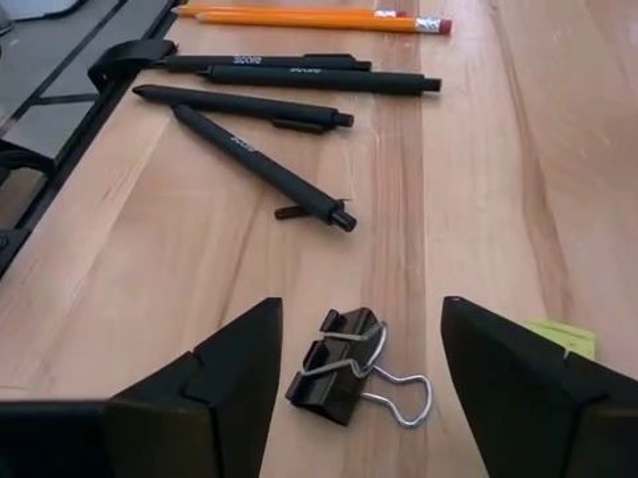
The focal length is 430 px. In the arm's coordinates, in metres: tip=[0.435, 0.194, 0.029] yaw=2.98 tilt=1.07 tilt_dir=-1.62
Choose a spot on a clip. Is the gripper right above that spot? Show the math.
Clip: pixel (344, 369)
Where the gripper would land: (371, 358)
Gap right in the picture ≈ -0.007 m
Gap up in the picture ≈ -0.004 m
Picture right, in the arm's axes = (cos(yaw), sin(yaw)) = (cos(2.98), sin(2.98)) = (-0.987, 0.161)
Picture up, in the arm's axes = (-sin(yaw), cos(yaw)) = (-0.161, -0.987)
Move = gap right × picture right + gap up × picture up = -0.007 × (-0.987, 0.161) + (-0.004) × (-0.161, -0.987) = (0.008, 0.003) m
Target = tip + move = (0.435, 0.194) + (0.008, 0.003) = (0.443, 0.197) m
Distance to move = √(0.008² + 0.003²) = 0.009 m
Lined up (within 0.02 m)? 0.009 < 0.02, so yes
